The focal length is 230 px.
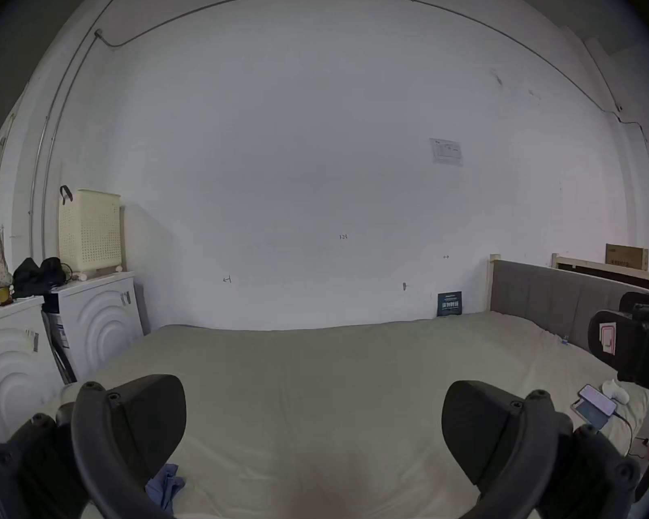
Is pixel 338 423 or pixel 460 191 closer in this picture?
pixel 338 423

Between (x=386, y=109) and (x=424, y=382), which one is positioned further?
(x=386, y=109)

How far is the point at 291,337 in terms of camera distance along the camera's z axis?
39.80 inches

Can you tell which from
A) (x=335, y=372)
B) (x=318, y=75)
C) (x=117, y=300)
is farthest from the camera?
(x=318, y=75)

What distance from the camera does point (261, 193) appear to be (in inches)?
45.05

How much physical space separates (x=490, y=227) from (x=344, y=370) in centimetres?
124.1

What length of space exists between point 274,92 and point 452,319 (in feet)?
5.32

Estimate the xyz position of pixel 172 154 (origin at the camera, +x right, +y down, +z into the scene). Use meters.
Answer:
(-0.906, -0.651, 1.098)

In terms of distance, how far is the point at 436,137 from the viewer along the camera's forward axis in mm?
1150

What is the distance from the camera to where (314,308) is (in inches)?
46.93

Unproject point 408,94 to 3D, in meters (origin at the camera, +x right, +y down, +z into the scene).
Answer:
(0.517, -1.015, 1.119)

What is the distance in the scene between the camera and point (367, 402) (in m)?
0.53

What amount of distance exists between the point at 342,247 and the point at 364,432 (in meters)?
0.88

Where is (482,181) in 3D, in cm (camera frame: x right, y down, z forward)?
(99.3, -50.6, 118.3)

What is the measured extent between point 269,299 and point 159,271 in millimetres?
714

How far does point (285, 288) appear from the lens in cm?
118.1

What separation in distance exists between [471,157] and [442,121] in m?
0.28

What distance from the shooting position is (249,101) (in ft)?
3.60

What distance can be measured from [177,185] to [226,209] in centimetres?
36.2

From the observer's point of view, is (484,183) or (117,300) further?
(484,183)

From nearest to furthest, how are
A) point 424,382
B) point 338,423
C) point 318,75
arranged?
point 338,423
point 424,382
point 318,75

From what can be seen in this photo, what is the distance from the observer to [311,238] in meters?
1.17

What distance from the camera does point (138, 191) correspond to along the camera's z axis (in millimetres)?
1103
